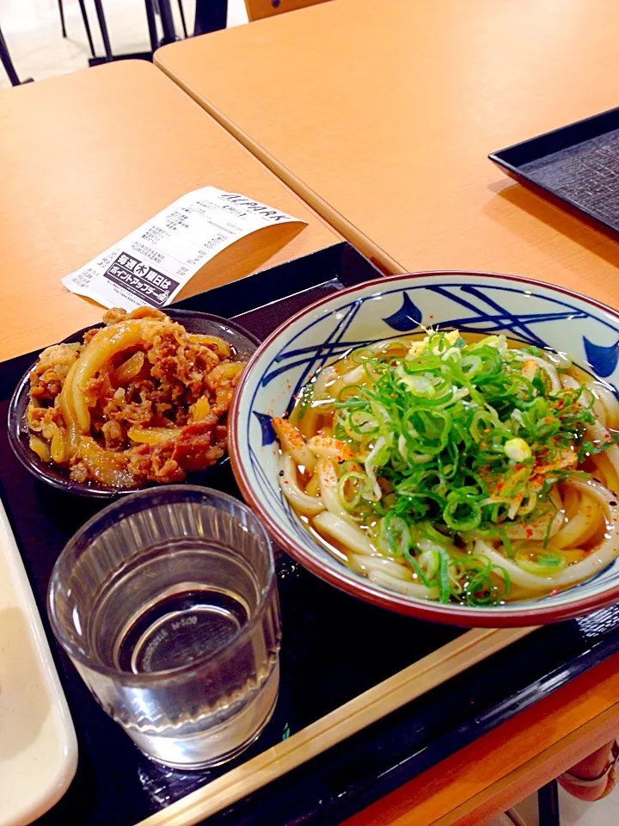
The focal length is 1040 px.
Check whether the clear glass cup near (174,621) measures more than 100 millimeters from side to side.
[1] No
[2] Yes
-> 1
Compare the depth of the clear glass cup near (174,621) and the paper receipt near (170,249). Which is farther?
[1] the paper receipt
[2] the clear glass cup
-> 1
